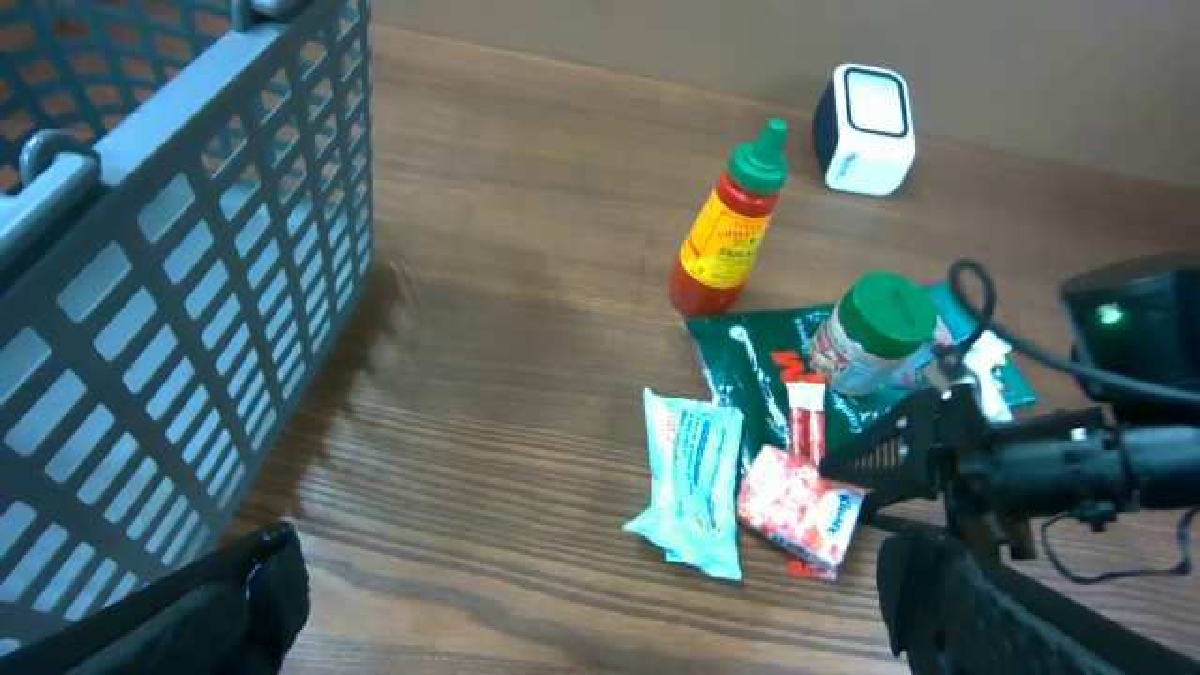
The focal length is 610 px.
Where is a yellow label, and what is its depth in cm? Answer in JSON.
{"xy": [719, 252], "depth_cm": 46.8}
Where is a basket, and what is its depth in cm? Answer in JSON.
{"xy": [184, 203], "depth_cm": 23.1}
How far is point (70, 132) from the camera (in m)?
0.447
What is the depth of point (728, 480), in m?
0.420
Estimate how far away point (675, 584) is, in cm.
39.7
